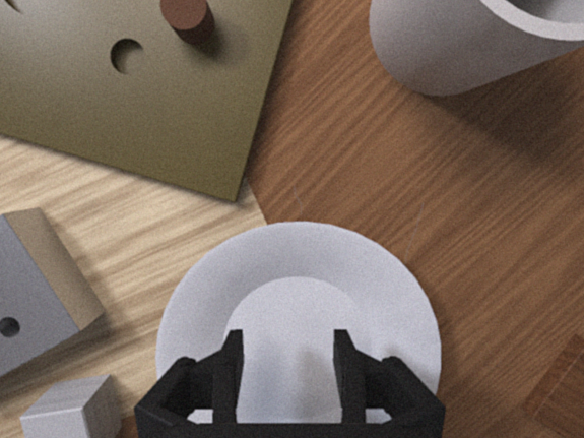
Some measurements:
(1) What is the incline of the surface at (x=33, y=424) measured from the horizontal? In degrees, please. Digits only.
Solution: 0
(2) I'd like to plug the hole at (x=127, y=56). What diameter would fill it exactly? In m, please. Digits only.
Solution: 0.018
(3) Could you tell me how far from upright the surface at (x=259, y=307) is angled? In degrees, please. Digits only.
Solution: 90
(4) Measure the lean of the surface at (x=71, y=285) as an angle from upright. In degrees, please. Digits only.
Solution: 0
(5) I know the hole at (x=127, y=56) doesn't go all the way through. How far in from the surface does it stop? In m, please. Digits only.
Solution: 0.007
